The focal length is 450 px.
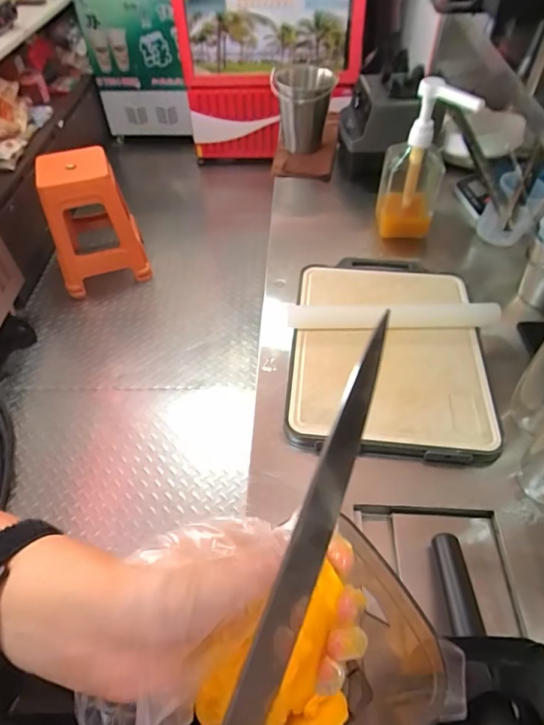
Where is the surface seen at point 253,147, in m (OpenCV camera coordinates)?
(-0.097, -1.145, 2.369)

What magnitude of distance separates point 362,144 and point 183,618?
1.062 m

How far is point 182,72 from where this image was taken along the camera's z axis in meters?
2.460

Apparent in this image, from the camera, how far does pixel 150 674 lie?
190mm

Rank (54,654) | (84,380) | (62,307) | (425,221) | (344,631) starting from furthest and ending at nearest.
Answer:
(62,307) > (84,380) > (425,221) > (344,631) > (54,654)

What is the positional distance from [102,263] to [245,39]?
4.253 ft

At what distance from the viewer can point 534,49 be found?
2.178 ft

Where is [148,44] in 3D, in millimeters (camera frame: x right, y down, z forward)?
(-650, -1682, 2355)

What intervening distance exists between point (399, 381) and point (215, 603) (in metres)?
0.537

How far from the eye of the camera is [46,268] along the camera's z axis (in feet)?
6.399

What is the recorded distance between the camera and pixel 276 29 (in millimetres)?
2050

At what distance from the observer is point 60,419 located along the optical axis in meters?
1.583

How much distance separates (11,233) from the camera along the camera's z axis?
6.154 feet

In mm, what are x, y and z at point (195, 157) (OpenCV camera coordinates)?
(-455, -1208, 2632)

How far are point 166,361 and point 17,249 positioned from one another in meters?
0.861

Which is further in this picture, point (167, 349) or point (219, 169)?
point (219, 169)

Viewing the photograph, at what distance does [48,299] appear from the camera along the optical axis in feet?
6.308

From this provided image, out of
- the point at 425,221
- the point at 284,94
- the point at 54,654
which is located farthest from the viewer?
the point at 284,94

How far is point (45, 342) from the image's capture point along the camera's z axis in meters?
1.829

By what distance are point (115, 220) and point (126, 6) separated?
1273mm

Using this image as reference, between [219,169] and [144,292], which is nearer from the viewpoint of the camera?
[144,292]

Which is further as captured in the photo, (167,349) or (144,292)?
(144,292)

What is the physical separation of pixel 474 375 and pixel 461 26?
2.892ft
